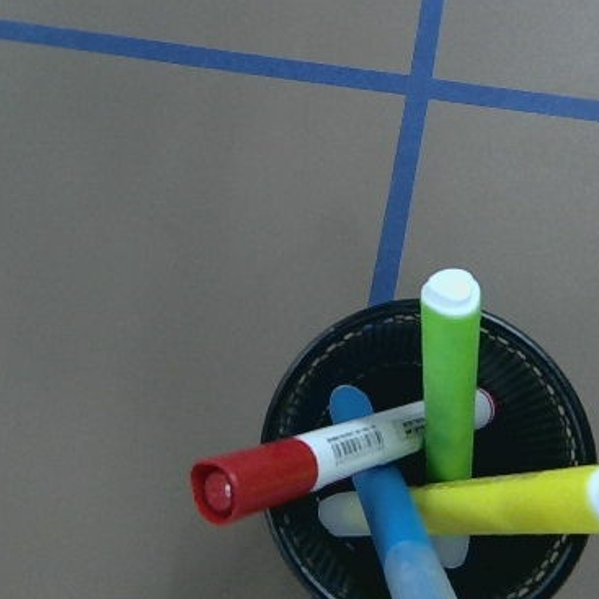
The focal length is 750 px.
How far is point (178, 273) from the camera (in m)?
0.321
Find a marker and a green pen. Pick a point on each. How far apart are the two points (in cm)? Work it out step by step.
Marker: pixel (237, 483), depth ~ 17.4 cm
Green pen: pixel (451, 301), depth ~ 19.1 cm
Gap across the image ~ 6.7 cm
Depth gap = 19.1 - 17.4 = 1.7 cm
Distance = sqrt(gap across the image**2 + depth gap**2) = sqrt(6.7**2 + 1.7**2) = 6.9 cm
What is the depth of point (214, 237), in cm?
32.4
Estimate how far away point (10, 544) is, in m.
0.296
